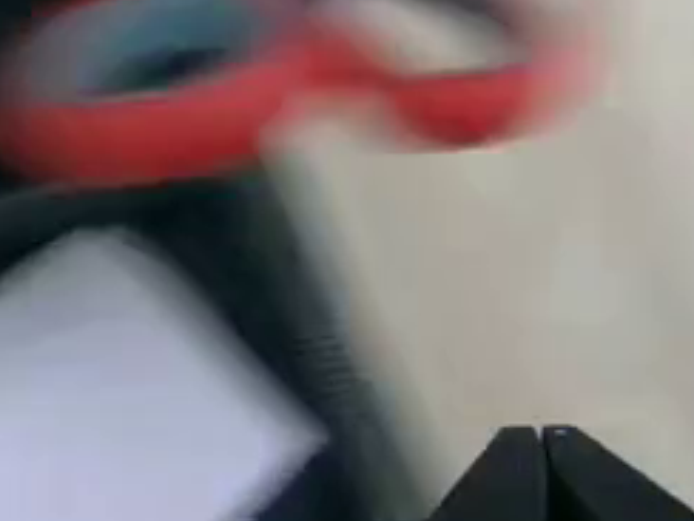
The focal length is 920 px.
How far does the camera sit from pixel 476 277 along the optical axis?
28.2 centimetres

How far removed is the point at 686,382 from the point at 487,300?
0.280ft

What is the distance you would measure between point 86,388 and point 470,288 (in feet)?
0.38

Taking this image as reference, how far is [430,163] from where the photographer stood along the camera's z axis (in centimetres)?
28.4

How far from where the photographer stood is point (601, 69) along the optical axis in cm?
32.2

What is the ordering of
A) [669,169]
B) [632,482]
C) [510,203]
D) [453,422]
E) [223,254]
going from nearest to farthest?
1. [632,482]
2. [223,254]
3. [453,422]
4. [510,203]
5. [669,169]

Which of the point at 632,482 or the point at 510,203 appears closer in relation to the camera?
the point at 632,482

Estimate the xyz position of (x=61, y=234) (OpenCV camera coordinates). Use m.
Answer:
(-0.067, -0.006, 0.227)

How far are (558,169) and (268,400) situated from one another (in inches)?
5.09

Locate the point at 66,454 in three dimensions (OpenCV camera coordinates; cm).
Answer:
(-6.3, 4.4, 21.4)

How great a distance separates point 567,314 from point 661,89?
0.328ft

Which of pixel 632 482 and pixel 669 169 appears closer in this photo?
pixel 632 482

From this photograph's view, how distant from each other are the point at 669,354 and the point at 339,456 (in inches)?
5.16

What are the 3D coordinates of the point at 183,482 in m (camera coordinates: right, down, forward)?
(-0.039, 0.054, 0.225)

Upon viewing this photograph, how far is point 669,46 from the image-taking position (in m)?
0.34

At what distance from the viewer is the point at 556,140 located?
306 millimetres

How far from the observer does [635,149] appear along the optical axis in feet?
1.05

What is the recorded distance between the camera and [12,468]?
0.682 feet

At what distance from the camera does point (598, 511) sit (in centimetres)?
7.7

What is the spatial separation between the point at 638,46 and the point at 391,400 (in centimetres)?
16.8

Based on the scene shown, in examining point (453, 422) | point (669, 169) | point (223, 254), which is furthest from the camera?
point (669, 169)

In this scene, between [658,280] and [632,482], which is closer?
[632,482]

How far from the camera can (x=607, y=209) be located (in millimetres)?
310
